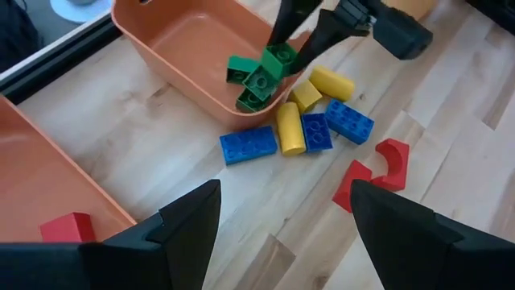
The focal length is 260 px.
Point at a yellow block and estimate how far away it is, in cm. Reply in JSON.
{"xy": [288, 116], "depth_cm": 31.9}
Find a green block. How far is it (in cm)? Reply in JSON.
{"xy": [242, 65], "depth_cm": 32.6}
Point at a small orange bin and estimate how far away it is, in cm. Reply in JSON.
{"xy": [187, 35], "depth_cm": 36.4}
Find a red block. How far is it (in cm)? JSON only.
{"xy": [70, 229], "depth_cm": 24.2}
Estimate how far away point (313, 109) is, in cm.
35.8
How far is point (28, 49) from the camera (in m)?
1.080
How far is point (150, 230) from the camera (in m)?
0.064
